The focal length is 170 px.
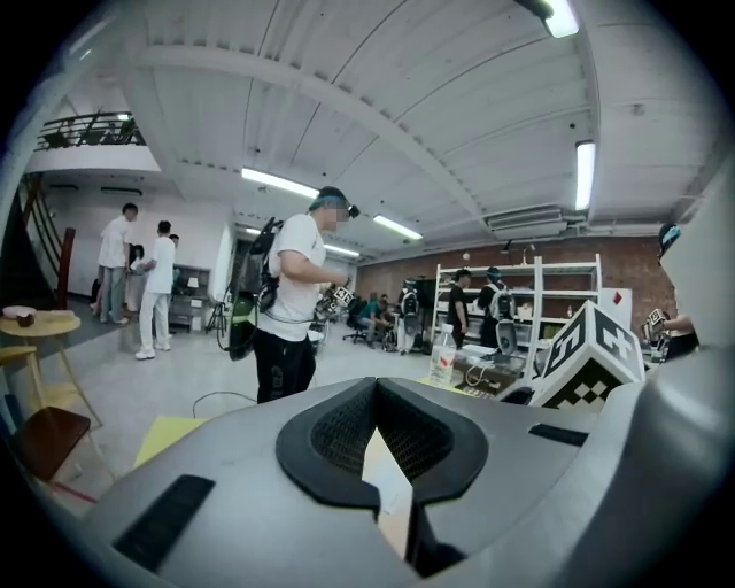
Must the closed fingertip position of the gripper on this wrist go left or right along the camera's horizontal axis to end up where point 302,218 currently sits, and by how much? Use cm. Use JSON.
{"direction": "left", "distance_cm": 33.7}

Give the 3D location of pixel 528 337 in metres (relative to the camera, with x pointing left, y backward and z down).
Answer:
(-2.533, -2.229, 0.730)

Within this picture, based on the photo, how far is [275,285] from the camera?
28.94 inches

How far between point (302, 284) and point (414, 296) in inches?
117.84

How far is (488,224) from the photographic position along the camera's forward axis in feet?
9.193

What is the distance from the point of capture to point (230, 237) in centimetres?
365.6

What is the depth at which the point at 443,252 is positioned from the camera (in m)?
4.361

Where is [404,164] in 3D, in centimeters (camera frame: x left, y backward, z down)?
(-42.5, -202.8, -173.5)

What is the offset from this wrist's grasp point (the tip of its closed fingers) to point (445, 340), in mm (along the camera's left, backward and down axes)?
(-206, -378, 91)

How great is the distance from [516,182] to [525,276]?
69.33 inches

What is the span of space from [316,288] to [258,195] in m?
3.404

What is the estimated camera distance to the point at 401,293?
12.329ft

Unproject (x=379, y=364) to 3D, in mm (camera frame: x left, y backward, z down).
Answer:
(-103, -2779, 1211)

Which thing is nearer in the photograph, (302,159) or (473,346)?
(473,346)

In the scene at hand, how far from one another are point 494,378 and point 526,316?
210.0 centimetres

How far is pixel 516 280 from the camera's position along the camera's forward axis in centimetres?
280.7

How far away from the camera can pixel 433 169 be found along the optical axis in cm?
184.4

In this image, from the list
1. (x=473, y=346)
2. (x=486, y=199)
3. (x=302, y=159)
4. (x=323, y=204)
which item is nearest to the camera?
(x=323, y=204)

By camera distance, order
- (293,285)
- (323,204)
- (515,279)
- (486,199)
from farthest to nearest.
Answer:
1. (515,279)
2. (486,199)
3. (323,204)
4. (293,285)

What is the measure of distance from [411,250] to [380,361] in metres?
3.324

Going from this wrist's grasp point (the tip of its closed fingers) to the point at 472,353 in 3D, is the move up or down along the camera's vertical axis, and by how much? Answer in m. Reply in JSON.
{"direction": "down", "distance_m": 0.489}

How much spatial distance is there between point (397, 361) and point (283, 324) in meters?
2.710

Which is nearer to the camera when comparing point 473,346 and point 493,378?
point 493,378

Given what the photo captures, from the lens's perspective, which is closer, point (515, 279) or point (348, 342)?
point (515, 279)

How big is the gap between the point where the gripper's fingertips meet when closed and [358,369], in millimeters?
2634

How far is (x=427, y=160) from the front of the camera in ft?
5.762

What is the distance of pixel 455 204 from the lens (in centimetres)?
276.5
